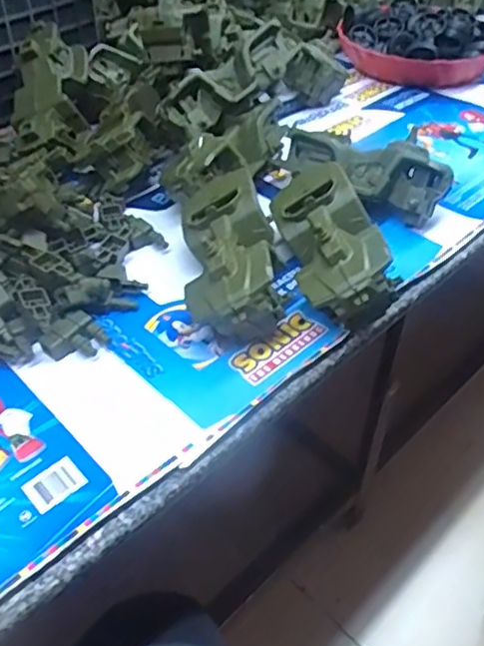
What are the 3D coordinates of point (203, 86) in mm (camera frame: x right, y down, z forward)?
(-41, -249, 638)

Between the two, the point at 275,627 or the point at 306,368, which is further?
the point at 275,627

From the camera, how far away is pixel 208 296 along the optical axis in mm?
480

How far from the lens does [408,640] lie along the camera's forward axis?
1023mm

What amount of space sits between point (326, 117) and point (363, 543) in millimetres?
758

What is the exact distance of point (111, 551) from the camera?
1.278ft

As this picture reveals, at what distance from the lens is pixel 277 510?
983mm

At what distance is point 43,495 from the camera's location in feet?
1.340

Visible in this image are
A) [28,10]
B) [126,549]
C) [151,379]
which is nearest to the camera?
[126,549]

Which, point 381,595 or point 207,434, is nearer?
point 207,434

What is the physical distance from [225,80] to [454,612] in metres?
0.945

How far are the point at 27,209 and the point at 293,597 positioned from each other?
2.686 ft

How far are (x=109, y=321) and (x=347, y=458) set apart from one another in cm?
59.9

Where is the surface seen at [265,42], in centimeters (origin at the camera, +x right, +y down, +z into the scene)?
(2.6, -30.7, 66.2)

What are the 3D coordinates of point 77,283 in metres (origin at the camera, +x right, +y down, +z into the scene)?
(-0.135, -0.033, 0.501)

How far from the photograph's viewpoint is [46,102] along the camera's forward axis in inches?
26.03

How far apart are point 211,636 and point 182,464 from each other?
0.182 m

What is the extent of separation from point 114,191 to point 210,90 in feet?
0.485

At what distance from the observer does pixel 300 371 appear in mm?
483

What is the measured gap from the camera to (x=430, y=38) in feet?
2.746

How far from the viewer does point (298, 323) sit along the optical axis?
52.4cm

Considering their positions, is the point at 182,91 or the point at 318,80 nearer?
the point at 182,91

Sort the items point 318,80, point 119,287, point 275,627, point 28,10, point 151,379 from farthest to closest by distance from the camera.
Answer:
point 275,627
point 318,80
point 28,10
point 119,287
point 151,379
